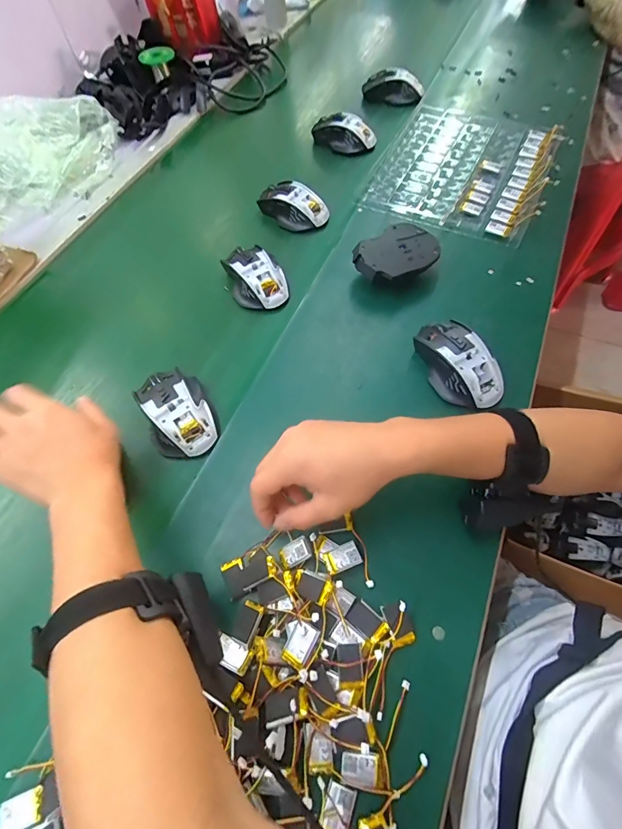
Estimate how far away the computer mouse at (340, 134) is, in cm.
67.8
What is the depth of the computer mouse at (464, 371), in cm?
43.3
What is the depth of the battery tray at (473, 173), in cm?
61.9
